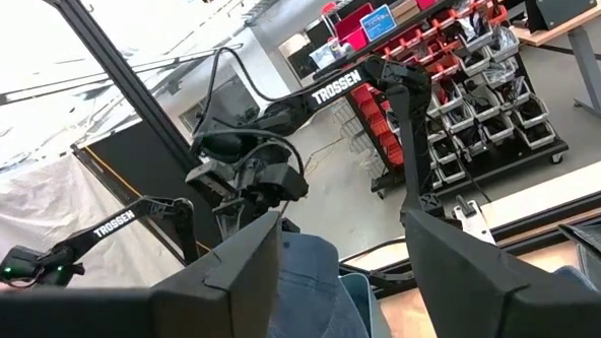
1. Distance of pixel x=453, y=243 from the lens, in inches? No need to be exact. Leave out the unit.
3
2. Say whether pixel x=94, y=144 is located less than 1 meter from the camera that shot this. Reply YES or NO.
NO
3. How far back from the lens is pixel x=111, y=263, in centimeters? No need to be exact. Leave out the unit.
229
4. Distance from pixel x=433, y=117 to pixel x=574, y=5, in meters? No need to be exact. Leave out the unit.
0.93
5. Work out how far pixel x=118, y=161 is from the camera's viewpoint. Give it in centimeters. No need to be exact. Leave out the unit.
274
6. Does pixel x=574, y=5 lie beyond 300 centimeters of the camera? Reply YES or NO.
NO
